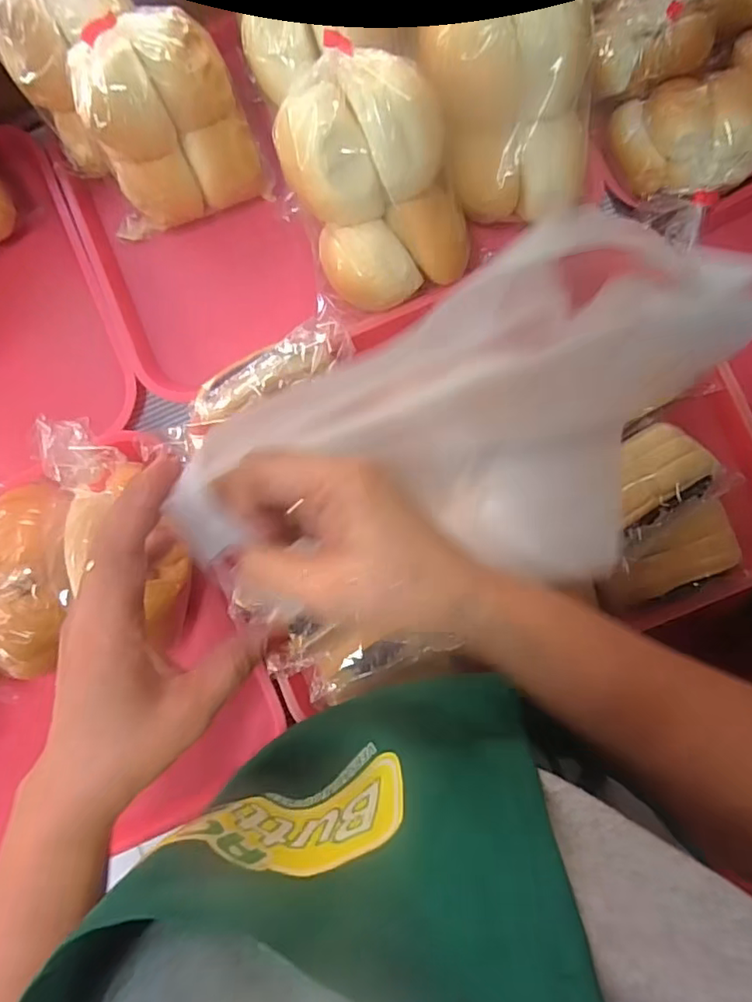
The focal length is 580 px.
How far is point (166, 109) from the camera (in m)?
0.397
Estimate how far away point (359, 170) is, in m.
0.367
